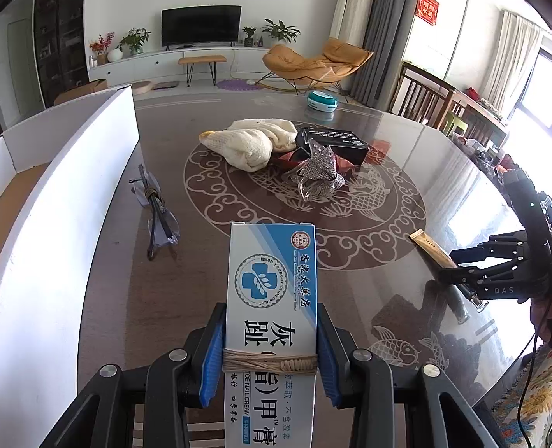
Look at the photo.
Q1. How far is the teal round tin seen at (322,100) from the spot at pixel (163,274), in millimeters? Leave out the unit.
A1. 509

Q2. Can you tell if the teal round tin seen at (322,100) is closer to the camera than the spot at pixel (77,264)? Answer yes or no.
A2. no

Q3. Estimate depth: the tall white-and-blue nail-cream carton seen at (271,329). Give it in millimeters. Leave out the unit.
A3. 100

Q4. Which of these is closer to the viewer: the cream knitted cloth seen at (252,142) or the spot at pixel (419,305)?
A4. spot at pixel (419,305)

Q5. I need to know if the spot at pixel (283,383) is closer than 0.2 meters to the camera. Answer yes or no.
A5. yes

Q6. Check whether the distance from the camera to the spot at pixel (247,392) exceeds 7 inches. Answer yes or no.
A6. no

